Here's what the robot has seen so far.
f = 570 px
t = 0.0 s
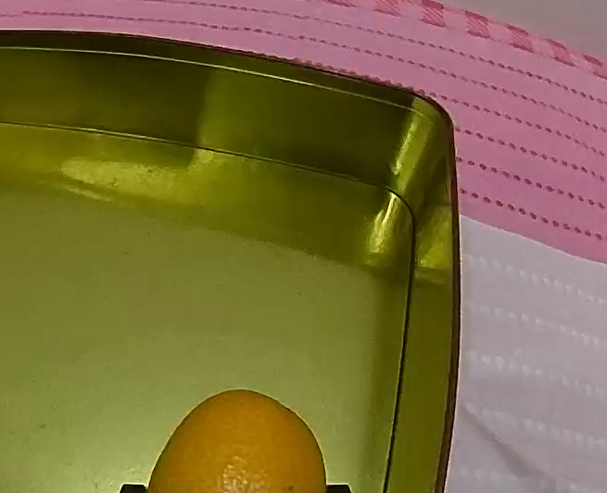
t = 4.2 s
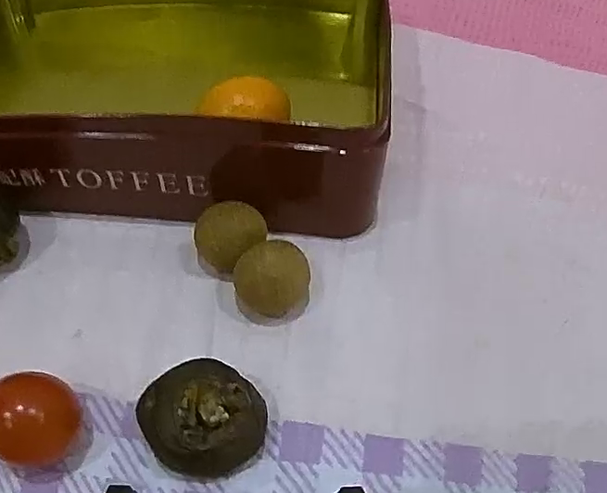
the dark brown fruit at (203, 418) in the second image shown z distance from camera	147mm
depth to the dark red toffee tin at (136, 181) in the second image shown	203mm
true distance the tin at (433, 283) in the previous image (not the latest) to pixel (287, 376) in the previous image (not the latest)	52mm
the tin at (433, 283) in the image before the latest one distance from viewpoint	167mm
